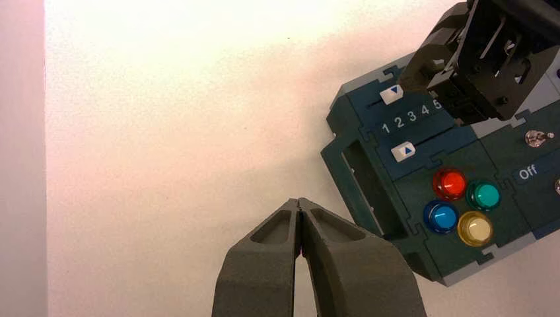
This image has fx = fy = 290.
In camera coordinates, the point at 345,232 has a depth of 96 mm.
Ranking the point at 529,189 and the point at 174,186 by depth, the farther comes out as the point at 174,186.
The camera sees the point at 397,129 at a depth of 285 mm.
